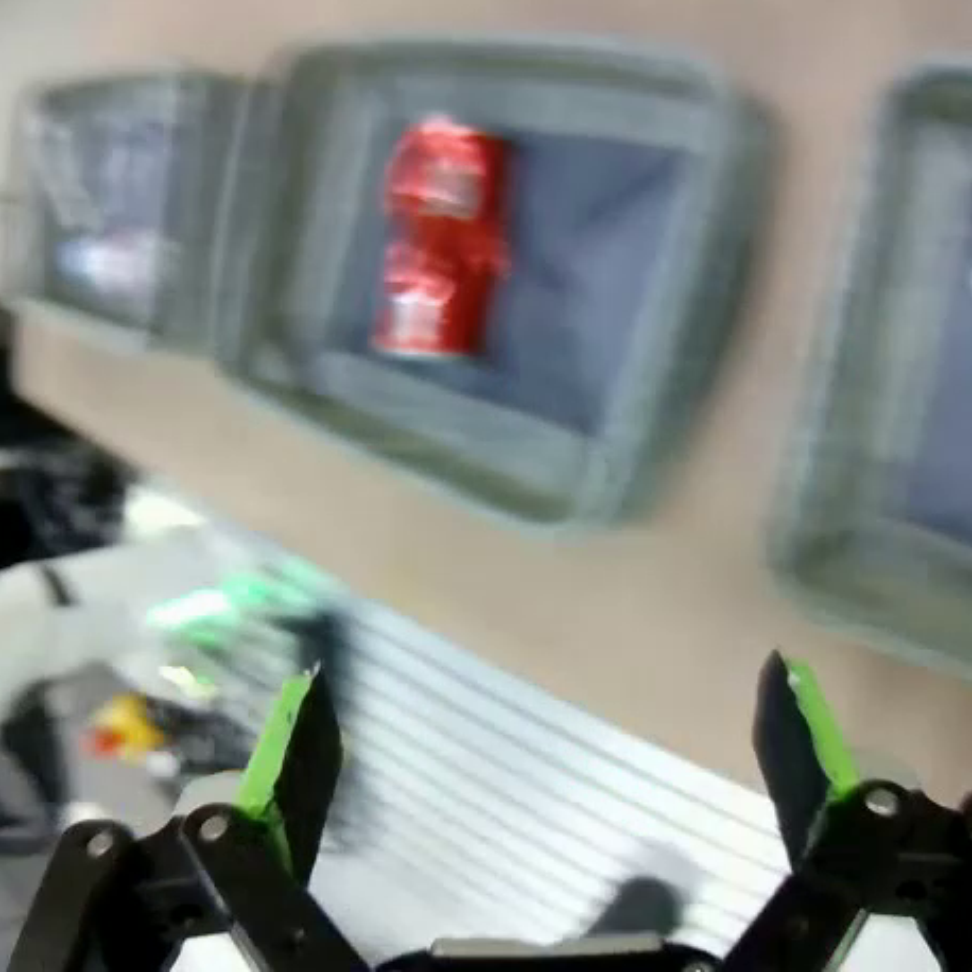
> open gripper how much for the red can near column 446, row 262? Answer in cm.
6.0 cm
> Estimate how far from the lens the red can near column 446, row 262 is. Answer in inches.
15.8 in
